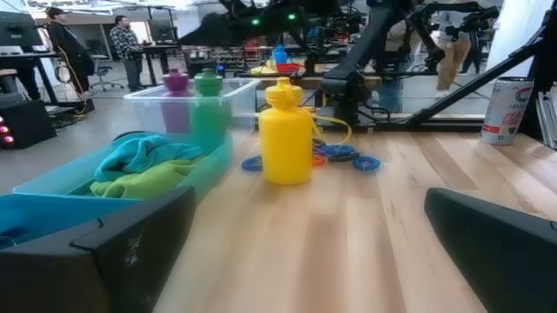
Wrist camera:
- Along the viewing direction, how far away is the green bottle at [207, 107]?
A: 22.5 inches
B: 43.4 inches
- A: 22.5 inches
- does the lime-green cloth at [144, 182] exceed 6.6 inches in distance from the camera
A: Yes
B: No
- A: Yes
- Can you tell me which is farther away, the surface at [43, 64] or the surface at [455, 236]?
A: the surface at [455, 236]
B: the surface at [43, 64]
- B: the surface at [43, 64]
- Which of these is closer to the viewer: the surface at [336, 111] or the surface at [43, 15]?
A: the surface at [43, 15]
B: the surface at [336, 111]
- B: the surface at [336, 111]
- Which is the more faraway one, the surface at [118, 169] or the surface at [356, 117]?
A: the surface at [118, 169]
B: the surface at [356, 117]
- B: the surface at [356, 117]
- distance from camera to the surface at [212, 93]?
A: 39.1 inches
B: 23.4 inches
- B: 23.4 inches
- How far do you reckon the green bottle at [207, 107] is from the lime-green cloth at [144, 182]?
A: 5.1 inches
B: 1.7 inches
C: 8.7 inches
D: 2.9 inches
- C: 8.7 inches
